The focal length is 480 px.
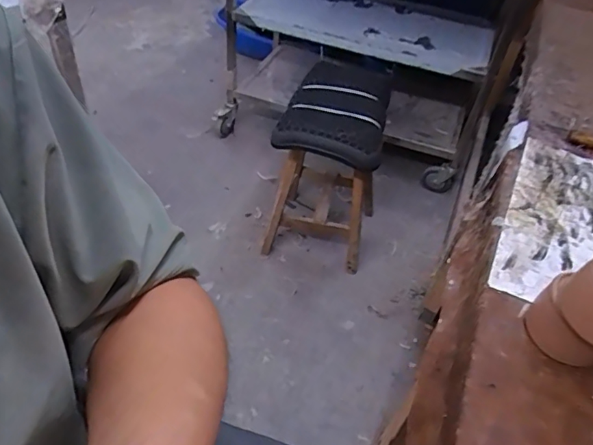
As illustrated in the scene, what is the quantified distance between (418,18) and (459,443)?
162.4cm

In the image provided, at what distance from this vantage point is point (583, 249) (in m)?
0.517

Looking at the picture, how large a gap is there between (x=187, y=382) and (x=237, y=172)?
1568 millimetres

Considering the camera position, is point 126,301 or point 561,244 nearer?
point 126,301

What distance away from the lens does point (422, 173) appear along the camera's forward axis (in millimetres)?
1696

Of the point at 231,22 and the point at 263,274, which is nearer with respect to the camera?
the point at 263,274

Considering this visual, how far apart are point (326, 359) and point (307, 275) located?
268 mm

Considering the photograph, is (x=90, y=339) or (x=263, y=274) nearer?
(x=90, y=339)

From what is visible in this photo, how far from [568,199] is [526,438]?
1.049 feet

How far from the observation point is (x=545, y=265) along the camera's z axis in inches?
19.46

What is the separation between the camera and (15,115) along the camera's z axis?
0.711ft

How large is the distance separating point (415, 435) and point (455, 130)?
1472mm

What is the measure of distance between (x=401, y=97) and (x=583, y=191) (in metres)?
1.393

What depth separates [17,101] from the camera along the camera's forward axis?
0.217 m

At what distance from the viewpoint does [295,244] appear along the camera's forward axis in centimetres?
145.8

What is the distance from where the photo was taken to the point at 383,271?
1.387 m

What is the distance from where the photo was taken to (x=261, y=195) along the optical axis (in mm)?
1662

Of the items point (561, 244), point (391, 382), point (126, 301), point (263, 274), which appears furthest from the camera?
point (263, 274)

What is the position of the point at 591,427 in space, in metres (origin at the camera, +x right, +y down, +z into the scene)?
(0.231, 0.160, 0.374)

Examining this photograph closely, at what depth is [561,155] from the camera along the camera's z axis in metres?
0.627

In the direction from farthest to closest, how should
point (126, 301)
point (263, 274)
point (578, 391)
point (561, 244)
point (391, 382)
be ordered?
point (263, 274) > point (391, 382) > point (561, 244) > point (578, 391) > point (126, 301)

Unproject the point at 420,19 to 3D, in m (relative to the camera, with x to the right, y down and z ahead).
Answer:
(0.438, -0.714, 1.695)

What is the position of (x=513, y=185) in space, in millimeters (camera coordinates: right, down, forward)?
(264, -45, 583)
